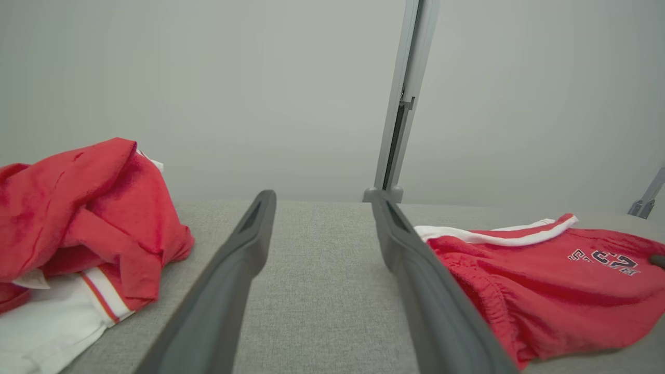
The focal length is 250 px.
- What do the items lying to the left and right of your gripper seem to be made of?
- They seem to be made of soft fabric.
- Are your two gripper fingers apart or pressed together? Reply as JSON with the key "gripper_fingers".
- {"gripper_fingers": "apart"}
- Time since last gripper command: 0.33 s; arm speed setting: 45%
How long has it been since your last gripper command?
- It has been 0.33 s since my last gripper command.
- what depth is the red shorts at pixel (546, 290) at
Tell me briefly.
- About 23.3 cm.
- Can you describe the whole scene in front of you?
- My two grey gripper fingers reach out over a grey, fabric-like surface. Red and white clothing lies crumpled on the left, and a red garment with white trim and dark lettering lies on the right. Behind them are a pale, plain backdrop and a metal post.
